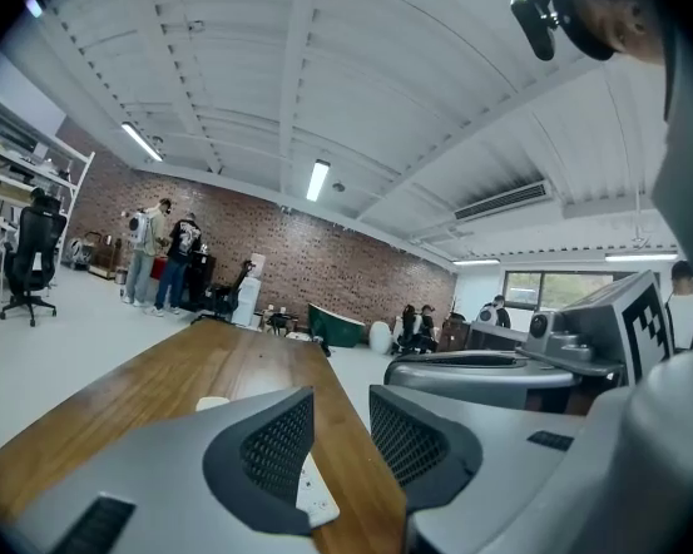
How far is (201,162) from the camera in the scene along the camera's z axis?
3057 mm

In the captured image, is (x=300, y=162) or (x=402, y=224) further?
(x=402, y=224)

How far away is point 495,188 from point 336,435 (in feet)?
10.227

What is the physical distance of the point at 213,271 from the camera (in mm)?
3234

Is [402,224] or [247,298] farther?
[402,224]

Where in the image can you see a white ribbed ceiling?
(258,80)

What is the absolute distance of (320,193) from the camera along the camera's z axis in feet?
12.011

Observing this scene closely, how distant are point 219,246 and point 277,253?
116.2cm

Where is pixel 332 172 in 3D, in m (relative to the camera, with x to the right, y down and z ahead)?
(-0.225, -1.736, 2.919)

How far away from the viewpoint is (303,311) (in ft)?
12.358

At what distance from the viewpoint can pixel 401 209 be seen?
3.438 m

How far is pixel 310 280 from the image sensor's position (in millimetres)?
3826

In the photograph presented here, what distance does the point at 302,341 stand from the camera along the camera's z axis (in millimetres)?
930

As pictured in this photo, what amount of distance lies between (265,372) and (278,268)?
3.326 meters

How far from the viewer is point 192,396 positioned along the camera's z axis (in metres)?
0.302

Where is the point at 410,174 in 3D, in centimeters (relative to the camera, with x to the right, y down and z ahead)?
(84.8, -137.1, 230.1)

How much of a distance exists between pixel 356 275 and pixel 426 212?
6.295ft

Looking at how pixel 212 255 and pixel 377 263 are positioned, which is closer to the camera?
pixel 212 255
